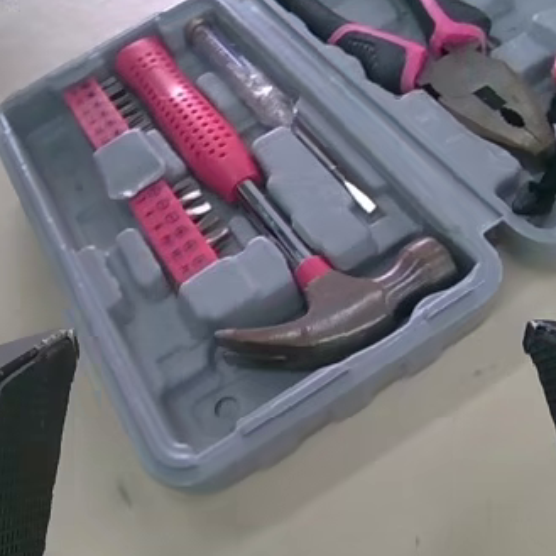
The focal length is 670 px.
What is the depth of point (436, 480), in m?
0.182
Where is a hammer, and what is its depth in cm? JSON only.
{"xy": [355, 311], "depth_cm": 19.5}
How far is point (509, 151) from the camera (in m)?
0.219
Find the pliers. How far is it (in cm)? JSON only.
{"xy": [482, 92], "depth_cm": 23.0}
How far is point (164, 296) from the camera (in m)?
0.224
